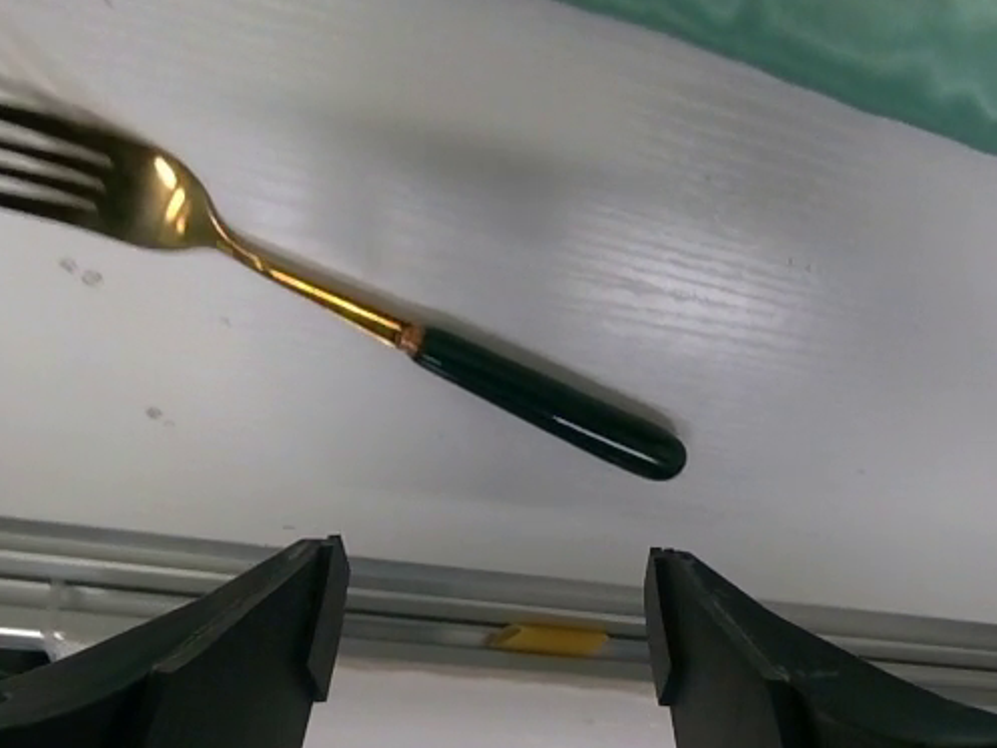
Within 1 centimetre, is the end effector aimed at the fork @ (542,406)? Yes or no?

No.

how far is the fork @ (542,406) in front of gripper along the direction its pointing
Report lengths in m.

0.061

